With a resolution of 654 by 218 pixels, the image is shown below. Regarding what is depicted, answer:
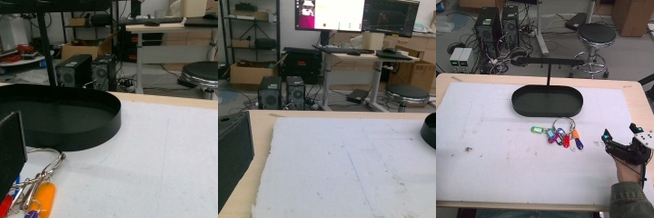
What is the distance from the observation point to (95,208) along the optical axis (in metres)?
0.22

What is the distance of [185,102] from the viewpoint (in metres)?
0.47

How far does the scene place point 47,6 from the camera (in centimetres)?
34.2

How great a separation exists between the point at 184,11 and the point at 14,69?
2371 millimetres

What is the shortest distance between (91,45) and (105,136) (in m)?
2.88

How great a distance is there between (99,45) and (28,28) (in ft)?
4.81

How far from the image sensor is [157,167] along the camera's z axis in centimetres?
27.3

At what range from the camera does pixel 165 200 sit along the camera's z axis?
0.23 meters

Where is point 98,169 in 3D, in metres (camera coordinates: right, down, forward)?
(-0.013, 0.075, 0.275)

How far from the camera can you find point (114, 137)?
0.33 m

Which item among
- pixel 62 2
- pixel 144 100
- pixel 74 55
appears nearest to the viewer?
pixel 62 2

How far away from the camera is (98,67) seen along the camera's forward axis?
189.6 centimetres

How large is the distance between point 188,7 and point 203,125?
4.771 ft

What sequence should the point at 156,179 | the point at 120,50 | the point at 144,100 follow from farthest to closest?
1. the point at 120,50
2. the point at 144,100
3. the point at 156,179

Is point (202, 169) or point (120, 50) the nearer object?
point (202, 169)

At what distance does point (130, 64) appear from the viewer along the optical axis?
302.4 centimetres

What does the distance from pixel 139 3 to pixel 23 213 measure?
187.6cm

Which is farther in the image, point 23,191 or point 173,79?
point 173,79

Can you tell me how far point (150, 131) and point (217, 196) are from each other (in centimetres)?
13.6

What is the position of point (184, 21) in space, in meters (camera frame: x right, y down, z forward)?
(0.482, -0.554, 1.420)

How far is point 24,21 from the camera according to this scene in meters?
3.39

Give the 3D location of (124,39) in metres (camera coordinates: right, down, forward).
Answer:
(0.202, -0.920, 2.946)
